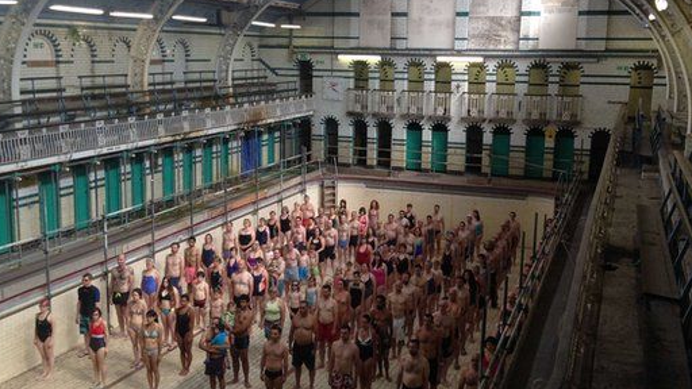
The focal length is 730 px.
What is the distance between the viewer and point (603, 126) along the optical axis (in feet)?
95.3

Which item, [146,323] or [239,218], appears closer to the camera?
[146,323]

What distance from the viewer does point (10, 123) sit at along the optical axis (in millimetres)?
17894

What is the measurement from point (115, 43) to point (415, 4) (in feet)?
41.7

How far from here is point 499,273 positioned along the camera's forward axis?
61.7 ft

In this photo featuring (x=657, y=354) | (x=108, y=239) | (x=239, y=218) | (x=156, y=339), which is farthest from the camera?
(x=239, y=218)

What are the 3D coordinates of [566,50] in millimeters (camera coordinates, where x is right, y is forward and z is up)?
(8757, 28764, 5704)

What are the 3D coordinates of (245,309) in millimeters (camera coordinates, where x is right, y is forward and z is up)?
(-1803, 13077, -2070)

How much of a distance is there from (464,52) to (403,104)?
3.43 metres

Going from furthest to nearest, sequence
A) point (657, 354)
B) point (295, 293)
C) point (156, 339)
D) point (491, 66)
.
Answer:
point (491, 66) → point (295, 293) → point (156, 339) → point (657, 354)

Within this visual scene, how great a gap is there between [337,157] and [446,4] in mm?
8228

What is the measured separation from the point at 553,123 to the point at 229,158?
43.2ft

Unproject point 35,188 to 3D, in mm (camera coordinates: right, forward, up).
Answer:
(-8006, 18934, 157)

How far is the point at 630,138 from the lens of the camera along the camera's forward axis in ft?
73.6

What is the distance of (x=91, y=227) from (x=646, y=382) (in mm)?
17360

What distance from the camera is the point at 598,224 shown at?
7.47 metres

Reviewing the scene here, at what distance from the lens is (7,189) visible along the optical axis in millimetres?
17718

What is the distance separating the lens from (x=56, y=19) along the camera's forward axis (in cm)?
2212

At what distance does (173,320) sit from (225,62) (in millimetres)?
16777

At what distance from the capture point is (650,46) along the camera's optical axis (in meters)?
27.9

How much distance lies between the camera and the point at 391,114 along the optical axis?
105ft

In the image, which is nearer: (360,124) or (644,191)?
(644,191)

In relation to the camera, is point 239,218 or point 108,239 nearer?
point 108,239
